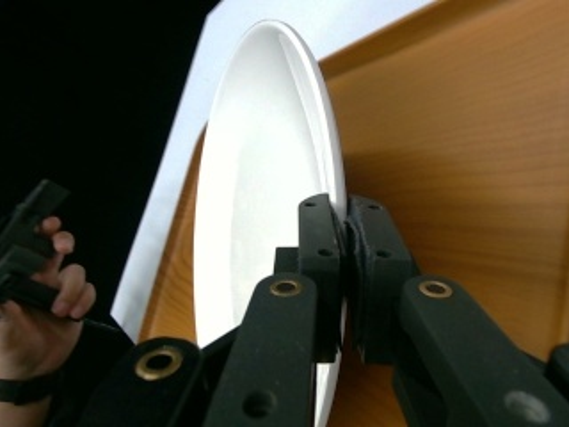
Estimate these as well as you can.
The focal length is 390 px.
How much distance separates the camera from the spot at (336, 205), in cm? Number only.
10.3
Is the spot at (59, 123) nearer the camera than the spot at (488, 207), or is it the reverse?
spot at (488, 207)
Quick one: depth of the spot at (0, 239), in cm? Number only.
37.5
